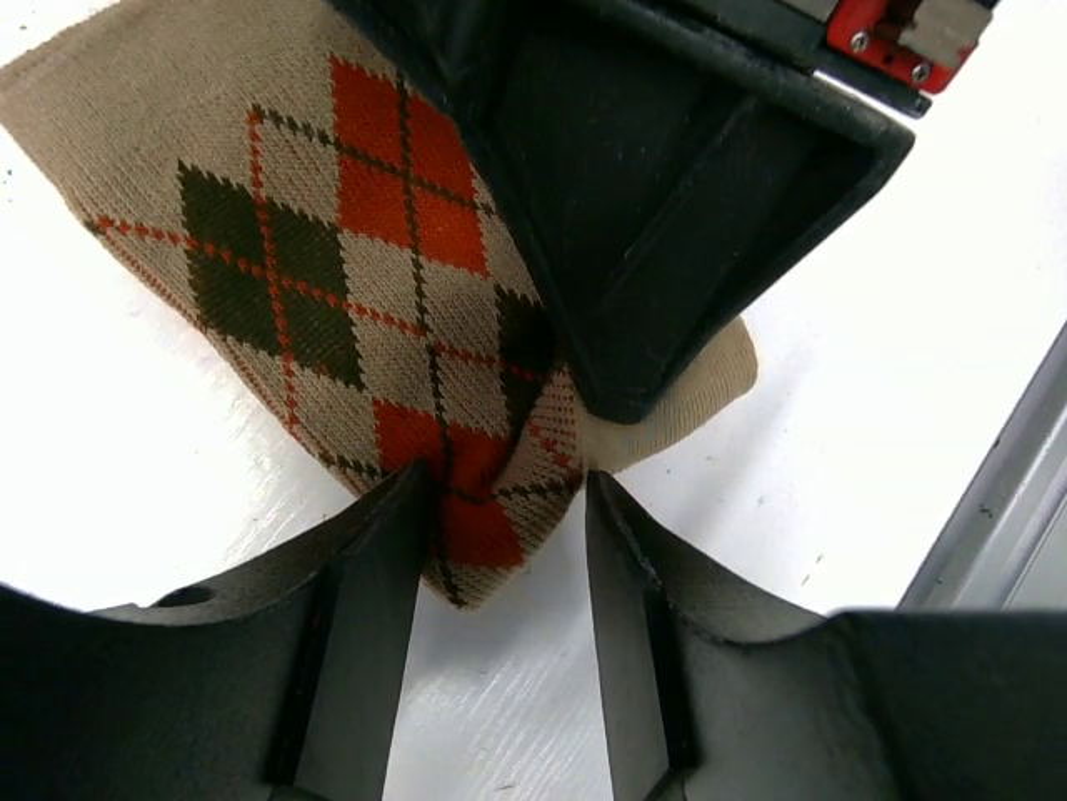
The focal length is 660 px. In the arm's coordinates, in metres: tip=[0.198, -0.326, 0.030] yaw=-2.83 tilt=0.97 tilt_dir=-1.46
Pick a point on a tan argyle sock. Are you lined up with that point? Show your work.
Tan argyle sock: at (235, 142)
Going straight down, the gripper lands at: (505, 482)
Error right in the picture ≈ -0.059 m
Error up in the picture ≈ 0.072 m
Picture right, in the arm's axes = (cos(yaw), sin(yaw)) = (cos(-2.83), sin(-2.83)) = (-0.952, -0.307)
Picture up, in the arm's axes = (-sin(yaw), cos(yaw)) = (0.307, -0.952)
Move = error right × picture right + error up × picture up = -0.059 × (-0.952, -0.307) + 0.072 × (0.307, -0.952) = (0.078, -0.050) m
New position = tip + move = (0.198, -0.326) + (0.078, -0.050) = (0.276, -0.376) m
Distance to move = √(0.078² + (-0.050)²) = 0.093 m
Lined up (within 0.02 m)? 0.093 ≥ 0.02, so no
